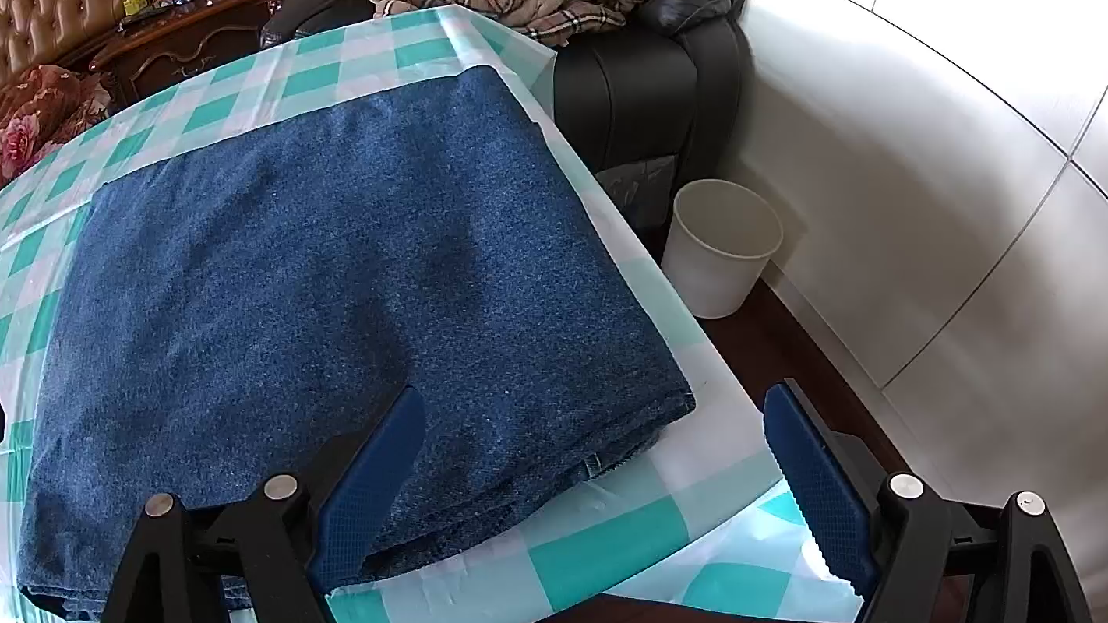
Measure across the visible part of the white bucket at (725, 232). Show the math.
True size: about 20.4 cm
Edges: (672, 220), (758, 276)
Size in the image = sqrt((758 - 672)^2 + (276 - 220)^2) = 103 px
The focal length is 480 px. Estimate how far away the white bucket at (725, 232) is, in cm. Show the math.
Depth = focal length * true size / size in the image = 480 * 20.4 / 103 = 95.1 cm
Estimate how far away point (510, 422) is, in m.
0.134
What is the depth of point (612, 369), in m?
0.146
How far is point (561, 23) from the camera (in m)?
0.710
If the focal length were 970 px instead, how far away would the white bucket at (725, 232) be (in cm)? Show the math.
Depth = focal length * true size / size in the image = 970 * 20.4 / 103 = 192.1 cm
